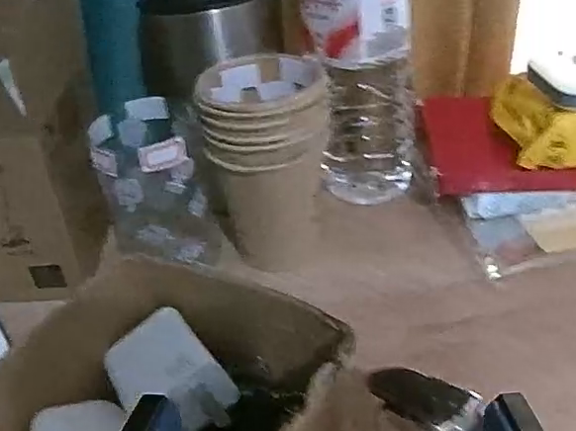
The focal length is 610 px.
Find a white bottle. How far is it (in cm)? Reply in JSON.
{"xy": [353, 0], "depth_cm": 33.5}
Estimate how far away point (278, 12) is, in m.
0.357
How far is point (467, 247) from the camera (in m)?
0.380
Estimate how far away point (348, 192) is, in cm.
42.1
